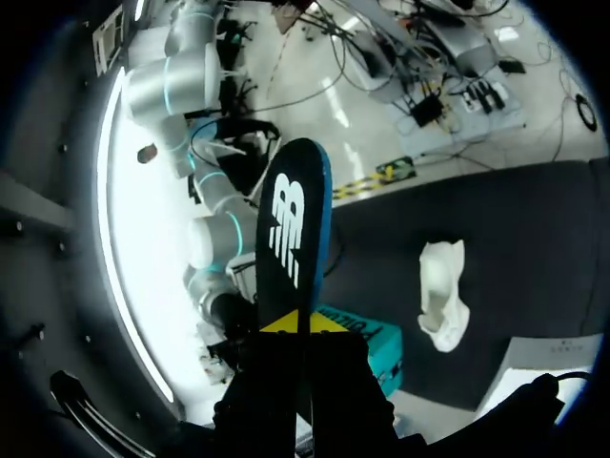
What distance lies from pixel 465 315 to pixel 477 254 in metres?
0.146

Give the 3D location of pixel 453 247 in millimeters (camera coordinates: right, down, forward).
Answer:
(298, 26, 331)

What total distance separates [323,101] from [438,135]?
1113mm

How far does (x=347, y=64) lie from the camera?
1.169 metres

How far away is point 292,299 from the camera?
13.5 cm

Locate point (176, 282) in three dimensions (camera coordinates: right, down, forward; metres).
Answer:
(-1.910, 0.708, 2.457)

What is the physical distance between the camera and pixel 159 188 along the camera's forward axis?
2.370 metres

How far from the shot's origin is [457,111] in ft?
2.128

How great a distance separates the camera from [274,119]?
2187 mm

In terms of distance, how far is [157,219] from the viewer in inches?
92.68

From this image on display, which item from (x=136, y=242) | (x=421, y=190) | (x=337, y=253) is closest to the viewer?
(x=421, y=190)

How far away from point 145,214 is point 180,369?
2.561 meters

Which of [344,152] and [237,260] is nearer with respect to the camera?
[344,152]

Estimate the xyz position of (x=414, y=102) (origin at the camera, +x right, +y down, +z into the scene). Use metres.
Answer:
(0.591, -0.727, 0.816)

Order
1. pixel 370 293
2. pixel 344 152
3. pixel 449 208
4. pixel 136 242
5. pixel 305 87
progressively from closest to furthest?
pixel 449 208
pixel 370 293
pixel 344 152
pixel 305 87
pixel 136 242

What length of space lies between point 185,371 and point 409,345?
355.8cm

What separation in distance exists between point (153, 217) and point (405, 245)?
3114 millimetres

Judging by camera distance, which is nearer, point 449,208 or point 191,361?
point 449,208

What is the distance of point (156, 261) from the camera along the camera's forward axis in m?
2.317

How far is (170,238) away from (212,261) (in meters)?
2.759

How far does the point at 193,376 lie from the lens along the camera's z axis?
7.827 ft

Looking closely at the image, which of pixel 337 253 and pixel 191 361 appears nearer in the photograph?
pixel 337 253

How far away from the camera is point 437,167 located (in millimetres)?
915
